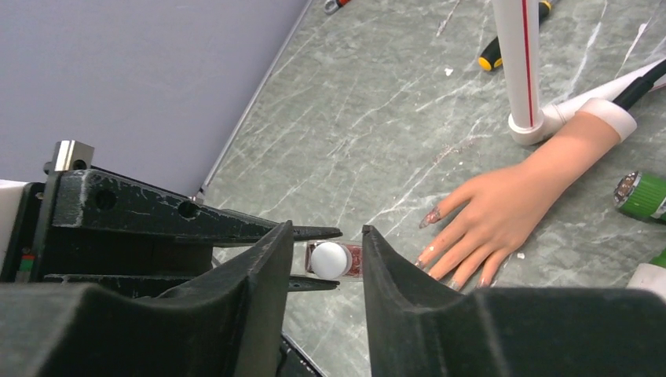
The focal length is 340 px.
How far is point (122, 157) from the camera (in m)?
0.579
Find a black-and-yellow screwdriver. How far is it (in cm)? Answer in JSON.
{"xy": [491, 55], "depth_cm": 41.7}
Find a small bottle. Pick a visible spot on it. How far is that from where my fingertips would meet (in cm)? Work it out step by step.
Where the fingertips would meet: at (325, 229), depth ~ 14.9 cm
Small bottle: at (334, 257), depth ~ 16.6 cm
Forward = object depth - fingertip depth = 16.6 - 14.9 = 1.7 cm
Right of the fingertips ~ 0.3 cm
Down from the fingertips ~ 1.6 cm
Total distance = sqrt(forward**2 + right**2 + down**2) = sqrt(1.7**2 + 0.3**2 + 1.6**2) = 2.4 cm
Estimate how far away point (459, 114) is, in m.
0.445
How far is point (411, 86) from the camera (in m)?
0.493
